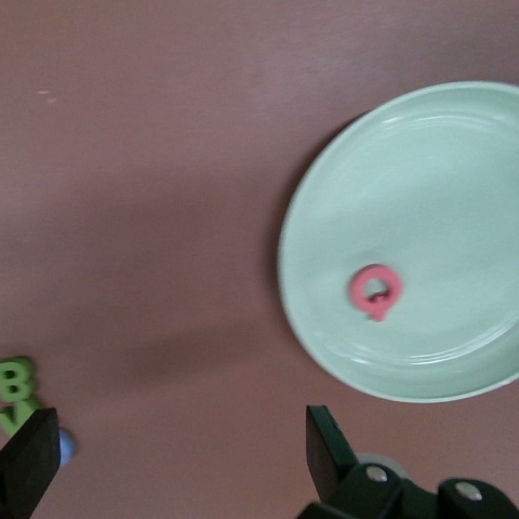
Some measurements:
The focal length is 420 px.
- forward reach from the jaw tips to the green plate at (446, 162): 10.5 centimetres
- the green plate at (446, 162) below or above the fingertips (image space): above
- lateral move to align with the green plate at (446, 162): 15.8 centimetres right
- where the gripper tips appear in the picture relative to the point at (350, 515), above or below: above
